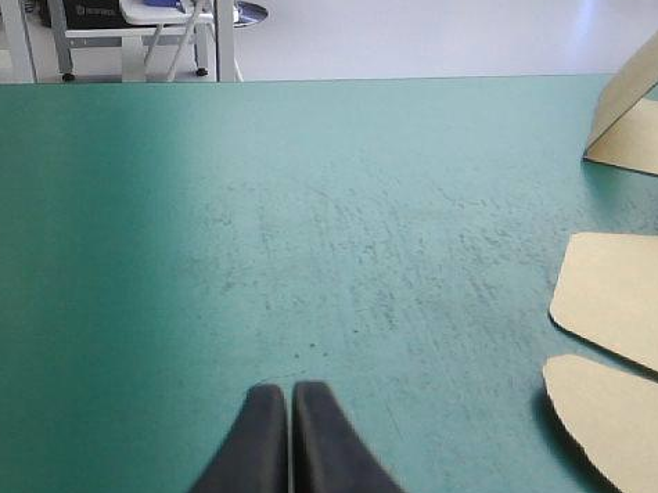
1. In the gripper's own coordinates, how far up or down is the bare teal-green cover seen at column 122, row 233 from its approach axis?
In the end effector's frame, the vertical correction needed to align with the bare teal-green cover seen at column 122, row 233 is 3.7 inches down.
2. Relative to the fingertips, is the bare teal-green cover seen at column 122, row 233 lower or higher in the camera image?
The bare teal-green cover seen at column 122, row 233 is higher in the camera image.
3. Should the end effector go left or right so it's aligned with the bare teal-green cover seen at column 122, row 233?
The bare teal-green cover seen at column 122, row 233 lies to the gripper's left.
